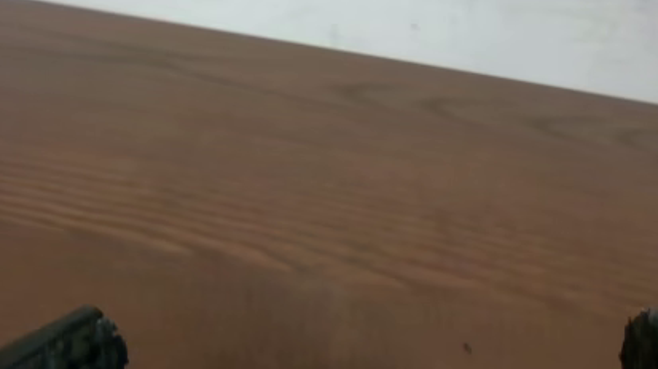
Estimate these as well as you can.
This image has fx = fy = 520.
### I'd like the distance from the camera to pixel (x=564, y=344). Give it in millimeters. Reply in plain English.
292 millimetres, roughly.

### From pixel (x=58, y=135), how far is pixel (x=580, y=334) in millimeters? Reply in plain English.
It's about 390 millimetres.

### Is the distance from the camera to pixel (x=459, y=282) smaller than the distance from the camera to pixel (x=110, y=67)? (Y/N)
Y

